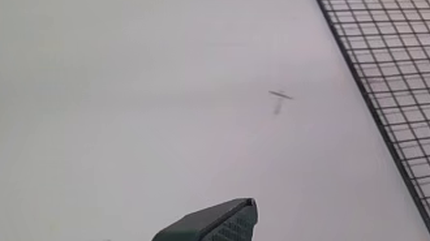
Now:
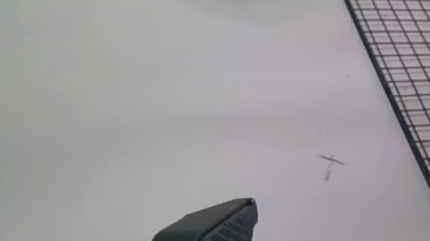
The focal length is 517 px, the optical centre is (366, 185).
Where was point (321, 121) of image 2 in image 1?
[269, 60]
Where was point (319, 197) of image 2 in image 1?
[269, 128]
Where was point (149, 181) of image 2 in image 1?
[102, 116]
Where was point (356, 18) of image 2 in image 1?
out of view
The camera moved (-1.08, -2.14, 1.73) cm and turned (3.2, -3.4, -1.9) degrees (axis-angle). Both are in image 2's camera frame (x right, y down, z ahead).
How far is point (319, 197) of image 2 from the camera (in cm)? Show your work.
In image 1: (269, 128)
Lens distortion: small
Corrected for the turn = (269, 128) rotated by (-3.2, 3.4, 1.9) degrees = (302, 155)
Disparity in y = 155 − 197 = -42 px
Pixels from centre = 155 − 185 = -30 px
Depth = (focal length × move down − pixels from centre × move ahead) / disparity = (517 × (-2.14) − (-30) × 1.73) / (-42) = (-1106.38 − (-51.9)) / (-42) = -1054.48 / (-42) = 25.1 cm
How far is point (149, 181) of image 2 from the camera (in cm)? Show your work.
In image 1: (102, 116)
Lens distortion: small
Corrected for the turn = (102, 116) rotated by (-3.2, 3.4, 1.9) degrees = (143, 139)
Disparity in y = 139 − 181 = -42 px
Pixels from centre = 139 − 185 = -46 px
Depth = (focal length × move down − pixels from centre × move ahead) / disparity = (517 × (-2.14) − (-46) × 1.73) / (-42) = (-1106.38 − (-79.58)) / (-42) = -1026.8 / (-42) = 24.4 cm
